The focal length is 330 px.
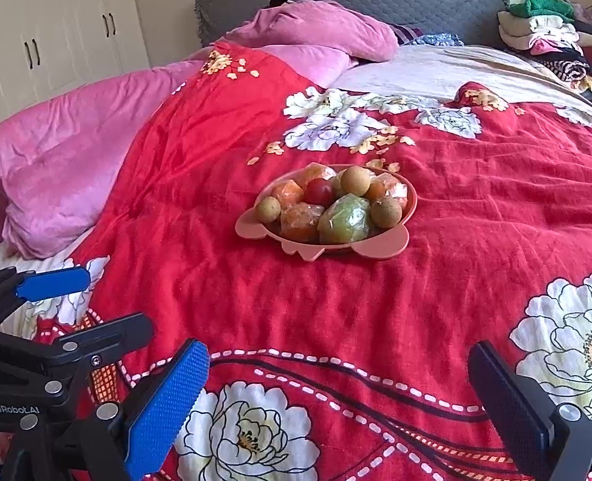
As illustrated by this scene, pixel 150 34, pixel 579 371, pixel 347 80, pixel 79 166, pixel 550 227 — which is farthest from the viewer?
pixel 150 34

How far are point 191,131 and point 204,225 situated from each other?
0.22 metres

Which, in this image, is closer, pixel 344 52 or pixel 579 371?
pixel 579 371

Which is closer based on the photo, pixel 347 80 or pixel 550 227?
pixel 550 227

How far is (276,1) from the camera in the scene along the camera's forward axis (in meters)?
1.64

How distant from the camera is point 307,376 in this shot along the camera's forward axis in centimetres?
18.7

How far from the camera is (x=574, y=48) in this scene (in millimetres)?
921

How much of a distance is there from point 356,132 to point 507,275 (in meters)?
0.31

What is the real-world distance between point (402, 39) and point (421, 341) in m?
1.79

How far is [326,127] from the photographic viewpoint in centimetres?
46.5

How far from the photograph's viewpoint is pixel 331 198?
0.966 ft

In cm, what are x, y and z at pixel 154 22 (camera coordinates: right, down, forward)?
(-129.7, -188.6, 216.3)

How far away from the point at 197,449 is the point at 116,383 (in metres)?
0.09

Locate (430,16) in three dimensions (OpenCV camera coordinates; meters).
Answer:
(0.767, -1.398, 1.508)

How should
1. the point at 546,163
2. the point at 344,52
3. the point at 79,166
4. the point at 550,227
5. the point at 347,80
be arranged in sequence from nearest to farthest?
the point at 550,227, the point at 546,163, the point at 79,166, the point at 347,80, the point at 344,52

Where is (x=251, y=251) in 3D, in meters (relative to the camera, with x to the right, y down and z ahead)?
(-0.040, 0.010, 0.289)

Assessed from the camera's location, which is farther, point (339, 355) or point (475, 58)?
point (475, 58)

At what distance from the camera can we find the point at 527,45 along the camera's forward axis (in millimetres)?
1096

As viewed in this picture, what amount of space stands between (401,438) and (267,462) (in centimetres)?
7.5

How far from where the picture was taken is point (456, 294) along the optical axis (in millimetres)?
196

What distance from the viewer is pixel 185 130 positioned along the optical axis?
46.0 centimetres

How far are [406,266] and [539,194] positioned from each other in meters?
0.17

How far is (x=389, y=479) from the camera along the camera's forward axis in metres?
0.13
